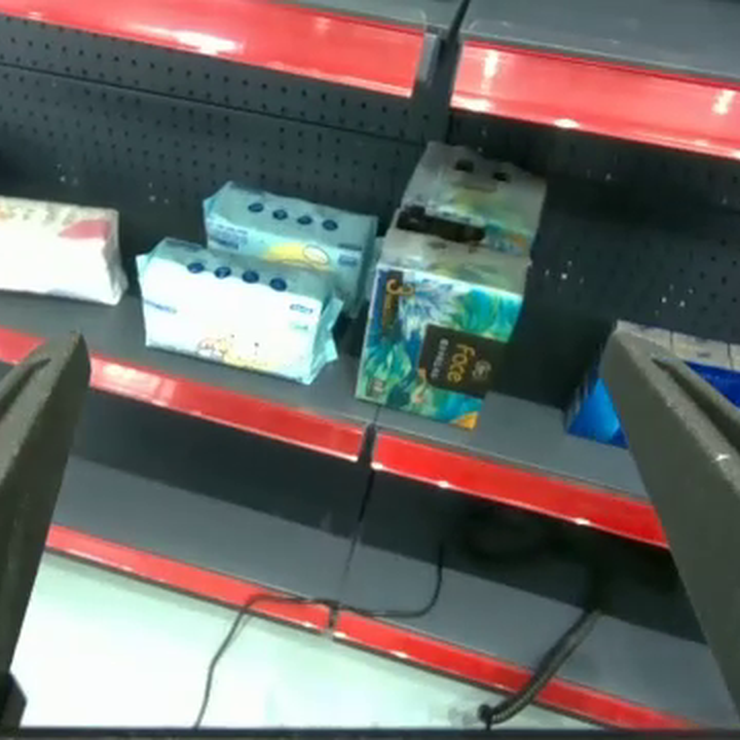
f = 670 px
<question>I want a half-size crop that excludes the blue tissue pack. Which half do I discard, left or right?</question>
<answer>left</answer>
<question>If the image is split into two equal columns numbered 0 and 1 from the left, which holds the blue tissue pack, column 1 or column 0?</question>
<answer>column 0</answer>
